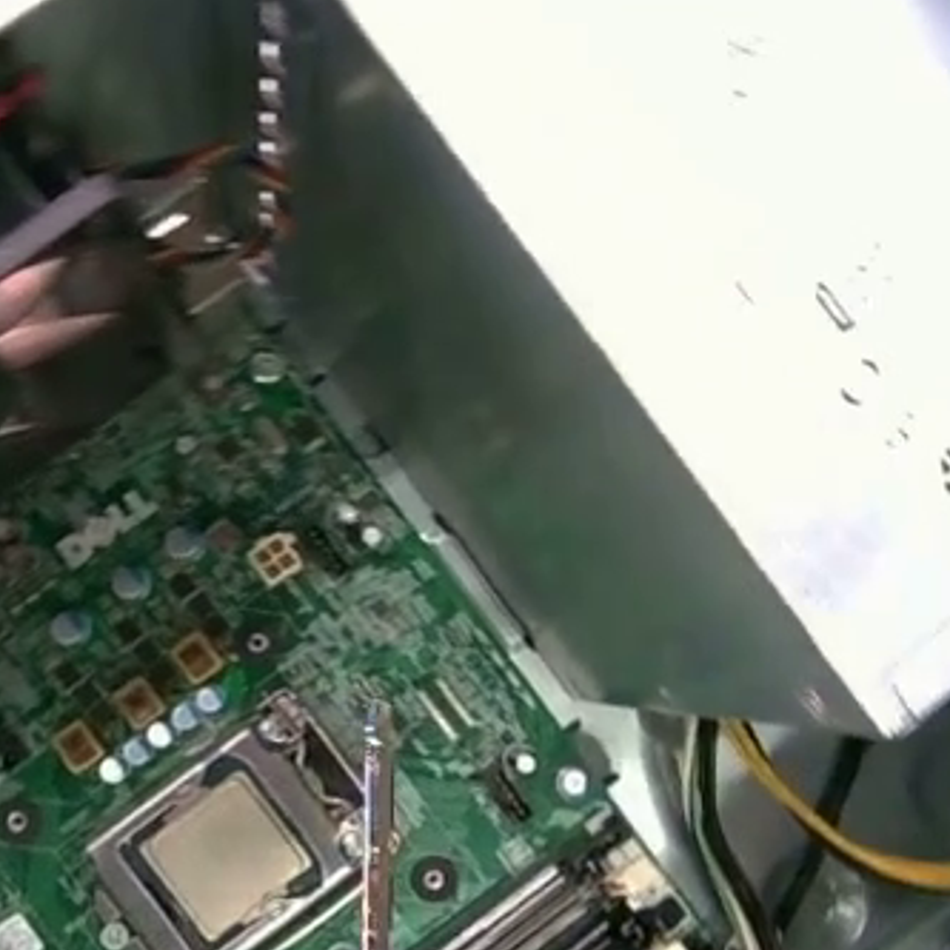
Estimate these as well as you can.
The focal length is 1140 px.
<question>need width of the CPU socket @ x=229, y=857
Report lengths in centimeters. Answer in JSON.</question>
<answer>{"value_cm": 6.6}</answer>
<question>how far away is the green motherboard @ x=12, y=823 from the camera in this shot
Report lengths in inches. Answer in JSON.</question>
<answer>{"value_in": 11.2}</answer>
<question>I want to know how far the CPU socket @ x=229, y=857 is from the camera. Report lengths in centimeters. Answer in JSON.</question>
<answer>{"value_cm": 28.1}</answer>
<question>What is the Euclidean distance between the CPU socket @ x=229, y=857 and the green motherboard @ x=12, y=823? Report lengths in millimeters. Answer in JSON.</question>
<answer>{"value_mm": 55}</answer>
